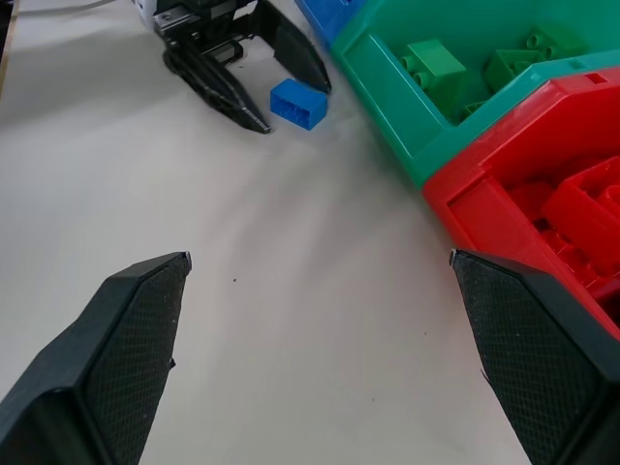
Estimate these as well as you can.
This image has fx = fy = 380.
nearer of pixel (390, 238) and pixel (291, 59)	pixel (390, 238)
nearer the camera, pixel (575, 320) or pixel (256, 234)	pixel (575, 320)
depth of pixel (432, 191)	0.183 metres
